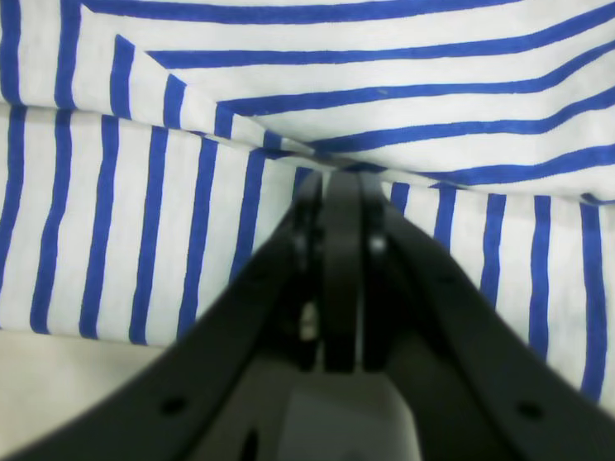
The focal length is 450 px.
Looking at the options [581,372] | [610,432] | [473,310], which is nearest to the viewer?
[610,432]

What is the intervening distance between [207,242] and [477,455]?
114mm

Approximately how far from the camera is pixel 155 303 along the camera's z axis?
6.08 inches

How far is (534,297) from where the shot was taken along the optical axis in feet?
0.462

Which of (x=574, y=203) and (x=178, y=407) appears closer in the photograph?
(x=178, y=407)

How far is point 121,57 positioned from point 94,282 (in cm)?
7.3

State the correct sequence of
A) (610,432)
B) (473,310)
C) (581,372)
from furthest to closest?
(581,372), (473,310), (610,432)

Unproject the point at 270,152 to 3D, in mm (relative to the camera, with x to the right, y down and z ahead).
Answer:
(-12, -26, 155)

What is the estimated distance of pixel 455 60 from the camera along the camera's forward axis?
145 mm

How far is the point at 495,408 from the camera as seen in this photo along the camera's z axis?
0.055 metres

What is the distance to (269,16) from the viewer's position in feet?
0.498

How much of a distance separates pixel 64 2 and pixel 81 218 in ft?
0.221

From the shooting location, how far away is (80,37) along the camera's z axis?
0.151 m

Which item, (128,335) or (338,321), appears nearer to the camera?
(338,321)

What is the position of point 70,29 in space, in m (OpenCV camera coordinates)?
(-0.073, -0.063, 0.151)

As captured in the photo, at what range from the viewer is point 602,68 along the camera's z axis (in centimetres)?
12.7

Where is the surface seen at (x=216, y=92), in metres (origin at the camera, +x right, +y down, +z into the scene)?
(-0.028, -0.044, 0.149)

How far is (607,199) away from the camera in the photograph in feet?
0.411

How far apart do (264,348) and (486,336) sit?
0.116 ft

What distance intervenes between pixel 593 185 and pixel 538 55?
4.7cm

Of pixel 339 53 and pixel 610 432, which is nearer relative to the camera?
pixel 610 432

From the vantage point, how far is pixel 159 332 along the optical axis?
0.503 ft
